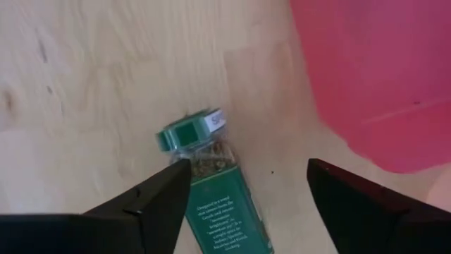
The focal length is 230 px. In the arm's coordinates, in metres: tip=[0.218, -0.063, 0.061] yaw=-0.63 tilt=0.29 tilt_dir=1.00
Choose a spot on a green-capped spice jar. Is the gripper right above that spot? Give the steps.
Green-capped spice jar: at (214, 194)
Going straight down, the gripper lands at: (242, 146)
Error right in the image ~ -0.018 m
Error up in the image ~ -0.022 m
Image right, in the arm's axes = (cos(yaw), sin(yaw)) = (cos(-0.63), sin(-0.63)) = (0.808, -0.589)
Image up, in the arm's axes = (-sin(yaw), cos(yaw)) = (0.589, 0.808)
Move = error right * image right + error up * image up = -0.018 * (0.808, -0.589) + (-0.022) * (0.589, 0.808) = (-0.028, -0.007) m
Goal = tip + move = (0.218, -0.063) + (-0.028, -0.007) = (0.190, -0.070) m
Length of the move = sqrt((-0.028)**2 + (-0.007)**2) = 0.029 m
Lined up (within 0.02 m)? 0.029 >= 0.02, so no
